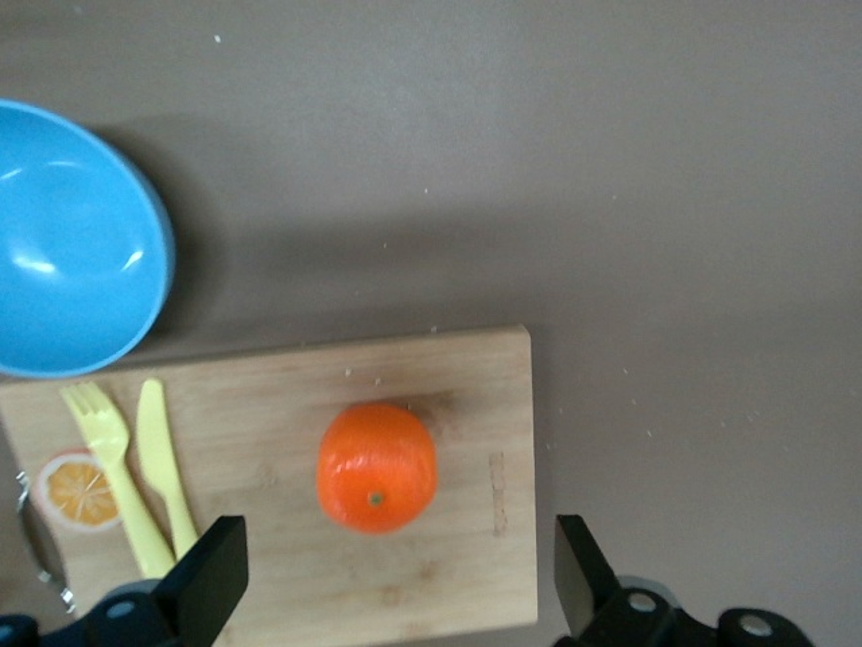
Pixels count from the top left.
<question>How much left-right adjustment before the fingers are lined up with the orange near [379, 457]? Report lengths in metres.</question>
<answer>left 0.021 meters</answer>
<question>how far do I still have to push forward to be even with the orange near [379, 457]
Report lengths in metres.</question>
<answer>around 0.121 meters</answer>
